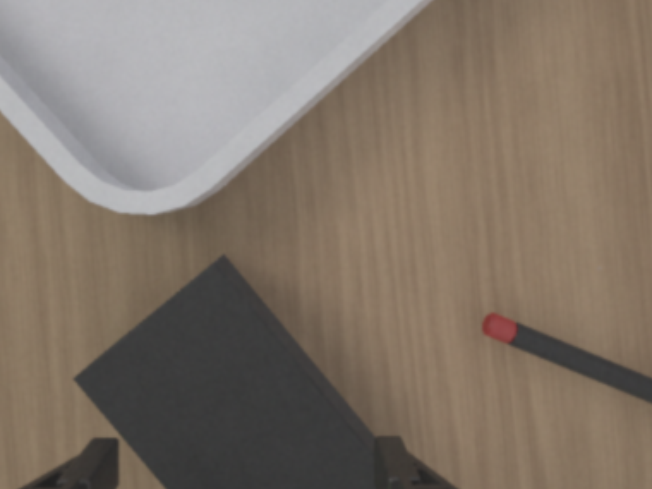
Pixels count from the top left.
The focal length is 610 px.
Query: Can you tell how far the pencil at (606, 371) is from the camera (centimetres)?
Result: Close to 20.1 cm.
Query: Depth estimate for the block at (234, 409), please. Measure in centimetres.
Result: I'd estimate 17.3 cm.
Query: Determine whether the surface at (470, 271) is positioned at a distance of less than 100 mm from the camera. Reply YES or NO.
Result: NO
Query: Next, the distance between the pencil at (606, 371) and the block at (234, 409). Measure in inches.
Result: The distance is about 4.7 in.
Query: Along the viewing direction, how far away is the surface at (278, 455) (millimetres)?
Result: It's 175 mm away.
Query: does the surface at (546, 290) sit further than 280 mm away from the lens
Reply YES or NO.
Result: NO
